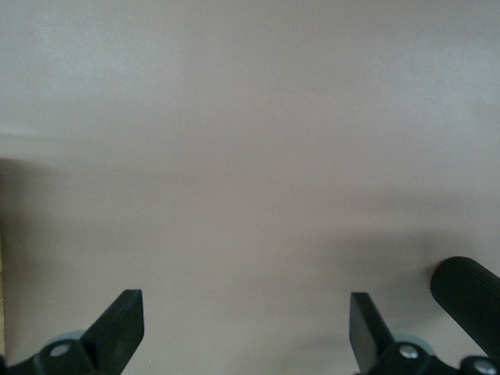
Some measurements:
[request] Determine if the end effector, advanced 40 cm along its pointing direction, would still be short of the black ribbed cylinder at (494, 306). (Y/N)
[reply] N.
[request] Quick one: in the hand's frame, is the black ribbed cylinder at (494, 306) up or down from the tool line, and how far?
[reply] Down by 14.8 cm.
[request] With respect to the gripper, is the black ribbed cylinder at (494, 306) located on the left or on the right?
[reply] Right.
